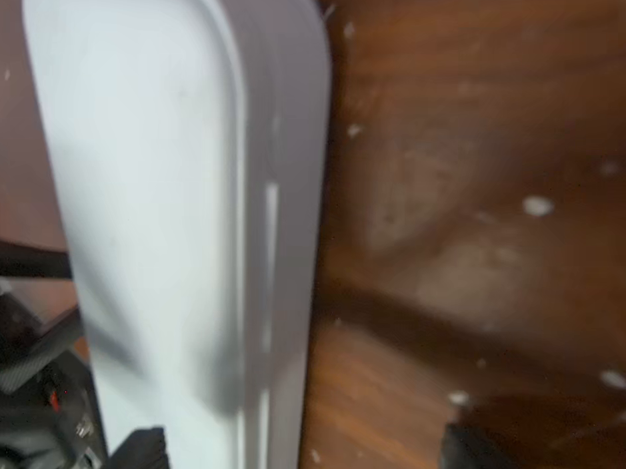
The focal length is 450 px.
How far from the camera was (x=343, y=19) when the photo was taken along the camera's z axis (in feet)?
0.283

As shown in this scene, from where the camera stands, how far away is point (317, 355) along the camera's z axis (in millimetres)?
127

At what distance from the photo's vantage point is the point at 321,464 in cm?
14.5

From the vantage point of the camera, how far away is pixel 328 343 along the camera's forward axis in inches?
4.82

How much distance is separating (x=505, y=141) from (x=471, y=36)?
1.7 centimetres

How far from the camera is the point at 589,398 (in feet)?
0.274

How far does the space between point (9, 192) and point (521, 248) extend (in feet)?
0.997

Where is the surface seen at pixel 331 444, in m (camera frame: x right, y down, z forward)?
(0.005, 0.057, 0.138)

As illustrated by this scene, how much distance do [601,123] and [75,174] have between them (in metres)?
0.121

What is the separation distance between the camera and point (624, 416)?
8.1cm

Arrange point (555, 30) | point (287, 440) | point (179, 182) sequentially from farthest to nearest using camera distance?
1. point (287, 440)
2. point (179, 182)
3. point (555, 30)

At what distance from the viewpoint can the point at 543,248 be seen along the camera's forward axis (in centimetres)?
7.9

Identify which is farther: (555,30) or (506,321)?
(506,321)

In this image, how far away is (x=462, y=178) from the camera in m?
0.083

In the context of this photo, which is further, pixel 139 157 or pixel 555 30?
pixel 139 157

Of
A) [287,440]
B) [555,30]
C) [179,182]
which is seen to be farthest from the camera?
[287,440]

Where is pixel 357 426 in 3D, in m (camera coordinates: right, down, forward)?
(0.011, 0.048, 0.127)

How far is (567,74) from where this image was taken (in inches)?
2.65

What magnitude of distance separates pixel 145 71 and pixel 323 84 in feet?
0.115

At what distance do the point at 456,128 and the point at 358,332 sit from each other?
2.13 inches

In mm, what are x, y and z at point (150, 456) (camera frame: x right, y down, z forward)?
(-32, 40, 87)

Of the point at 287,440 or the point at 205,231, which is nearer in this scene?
the point at 205,231

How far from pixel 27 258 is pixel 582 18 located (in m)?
0.195
